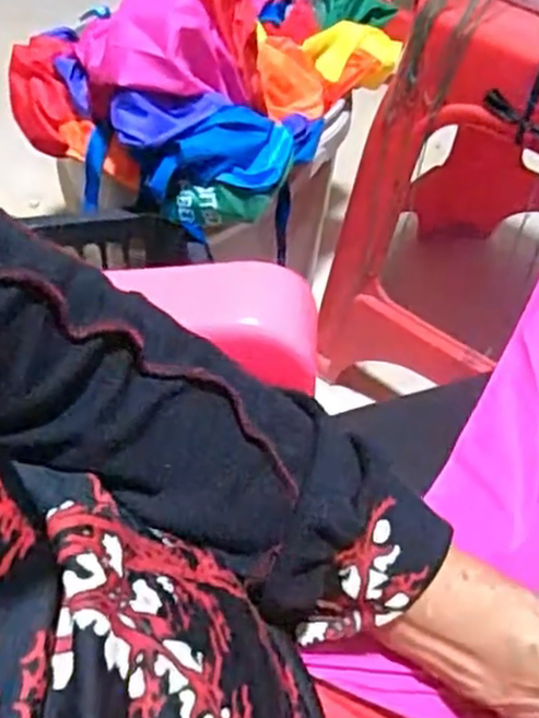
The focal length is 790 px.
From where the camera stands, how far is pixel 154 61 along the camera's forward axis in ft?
2.206

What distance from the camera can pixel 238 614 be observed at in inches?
11.53

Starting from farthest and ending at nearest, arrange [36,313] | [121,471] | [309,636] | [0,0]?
[0,0]
[309,636]
[121,471]
[36,313]

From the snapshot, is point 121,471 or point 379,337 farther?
point 379,337

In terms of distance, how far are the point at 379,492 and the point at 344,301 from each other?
58.7cm

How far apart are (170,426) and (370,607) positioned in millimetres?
111

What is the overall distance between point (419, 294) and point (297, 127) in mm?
486

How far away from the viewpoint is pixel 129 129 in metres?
0.692

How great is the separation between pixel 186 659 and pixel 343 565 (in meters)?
0.088

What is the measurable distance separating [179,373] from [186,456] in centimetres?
3.3

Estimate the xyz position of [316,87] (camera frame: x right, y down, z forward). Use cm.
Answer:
(5.4, -30.5, 86.8)

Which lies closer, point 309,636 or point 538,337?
point 309,636

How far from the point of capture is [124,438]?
1.017 ft

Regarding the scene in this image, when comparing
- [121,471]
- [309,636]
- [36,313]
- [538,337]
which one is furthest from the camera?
[538,337]

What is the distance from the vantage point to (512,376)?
41.5 centimetres

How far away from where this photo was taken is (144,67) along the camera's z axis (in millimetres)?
675

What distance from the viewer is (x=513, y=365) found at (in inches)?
16.48

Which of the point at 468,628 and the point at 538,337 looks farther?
the point at 538,337

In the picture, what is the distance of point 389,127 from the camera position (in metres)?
0.780

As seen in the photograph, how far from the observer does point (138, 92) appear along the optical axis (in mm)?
685

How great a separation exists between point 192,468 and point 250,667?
78 millimetres

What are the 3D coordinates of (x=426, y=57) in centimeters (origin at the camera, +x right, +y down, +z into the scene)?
(14.6, -27.8, 70.5)

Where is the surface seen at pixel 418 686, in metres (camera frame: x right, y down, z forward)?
(0.069, 0.148, 0.363)
